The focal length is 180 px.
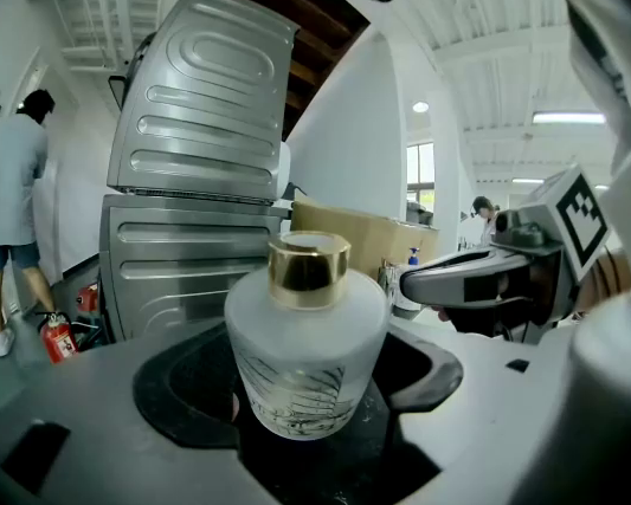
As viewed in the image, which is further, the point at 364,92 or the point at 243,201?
the point at 364,92

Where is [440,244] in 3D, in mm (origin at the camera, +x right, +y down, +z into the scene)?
(1186, -56, 1522)

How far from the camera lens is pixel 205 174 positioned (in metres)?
0.38

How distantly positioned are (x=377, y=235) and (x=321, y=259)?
51.8 centimetres

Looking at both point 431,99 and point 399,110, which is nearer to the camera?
point 399,110

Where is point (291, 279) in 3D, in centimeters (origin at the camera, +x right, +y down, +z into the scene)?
(-0.8, 1.0, 6.3)

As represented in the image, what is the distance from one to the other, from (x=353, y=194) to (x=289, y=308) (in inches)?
50.60

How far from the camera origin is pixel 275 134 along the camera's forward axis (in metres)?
0.48

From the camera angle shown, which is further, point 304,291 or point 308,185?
point 308,185

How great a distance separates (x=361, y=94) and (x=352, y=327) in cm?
163.1

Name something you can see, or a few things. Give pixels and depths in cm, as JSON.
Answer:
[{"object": "gold cap", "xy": [309, 272], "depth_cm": 6.2}]

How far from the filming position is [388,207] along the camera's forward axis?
3.484ft

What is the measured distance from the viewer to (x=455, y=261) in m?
0.17

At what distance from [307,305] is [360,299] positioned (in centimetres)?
2.8

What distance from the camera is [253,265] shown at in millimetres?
528

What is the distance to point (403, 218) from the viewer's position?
1059 millimetres

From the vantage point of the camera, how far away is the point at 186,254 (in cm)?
38.9

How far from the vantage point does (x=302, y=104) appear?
1371 millimetres
